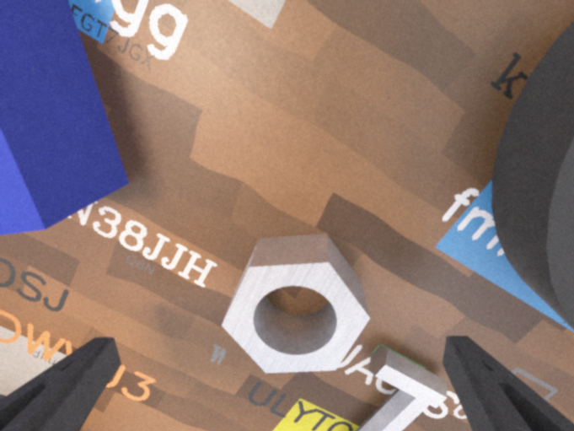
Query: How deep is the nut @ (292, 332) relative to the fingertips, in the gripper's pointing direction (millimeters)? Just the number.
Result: 11
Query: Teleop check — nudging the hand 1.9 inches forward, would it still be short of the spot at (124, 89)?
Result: no
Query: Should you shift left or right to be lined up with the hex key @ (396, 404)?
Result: right
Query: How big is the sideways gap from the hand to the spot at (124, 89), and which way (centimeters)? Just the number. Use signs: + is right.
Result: -3.7
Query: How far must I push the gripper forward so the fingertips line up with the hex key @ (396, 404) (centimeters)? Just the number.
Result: 1.3
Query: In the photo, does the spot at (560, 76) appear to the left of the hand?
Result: no
